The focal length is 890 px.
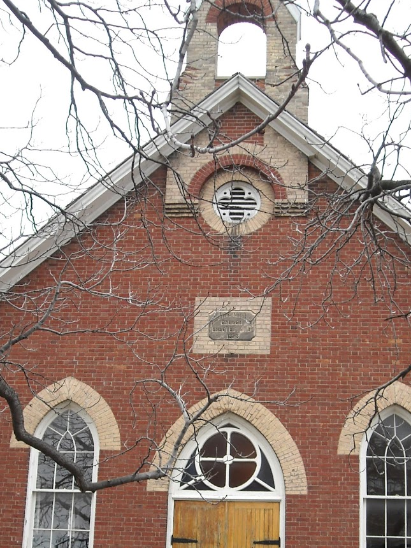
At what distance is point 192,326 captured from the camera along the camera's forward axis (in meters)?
12.9

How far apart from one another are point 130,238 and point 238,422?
3218 mm

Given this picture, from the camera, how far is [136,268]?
41.3 ft

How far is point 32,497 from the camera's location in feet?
41.0

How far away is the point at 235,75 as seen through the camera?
44.7ft

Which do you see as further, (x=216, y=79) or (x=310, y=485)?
(x=216, y=79)

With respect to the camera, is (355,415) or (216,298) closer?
(355,415)

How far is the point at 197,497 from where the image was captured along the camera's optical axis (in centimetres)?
1226

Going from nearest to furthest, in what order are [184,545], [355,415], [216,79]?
[355,415]
[184,545]
[216,79]

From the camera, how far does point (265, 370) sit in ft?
41.4

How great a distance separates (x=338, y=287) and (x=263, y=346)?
1.43 meters

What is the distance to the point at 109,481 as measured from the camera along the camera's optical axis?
7161mm

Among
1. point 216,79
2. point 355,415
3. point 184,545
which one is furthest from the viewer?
point 216,79

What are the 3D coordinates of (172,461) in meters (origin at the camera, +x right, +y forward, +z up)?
(-0.29, 7.70, -1.64)

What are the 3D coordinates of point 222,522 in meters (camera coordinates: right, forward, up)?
(0.24, 12.13, -3.46)

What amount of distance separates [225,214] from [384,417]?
382 centimetres

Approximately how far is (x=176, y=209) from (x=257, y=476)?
13.6ft

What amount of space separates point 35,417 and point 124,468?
1.54 m

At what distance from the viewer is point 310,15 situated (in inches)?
251

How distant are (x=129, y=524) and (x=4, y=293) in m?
3.67

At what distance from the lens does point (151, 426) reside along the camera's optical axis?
12.5 m

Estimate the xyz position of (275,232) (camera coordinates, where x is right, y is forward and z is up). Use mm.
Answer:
(1049, 13334, 621)

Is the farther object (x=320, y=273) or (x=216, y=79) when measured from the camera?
(x=216, y=79)
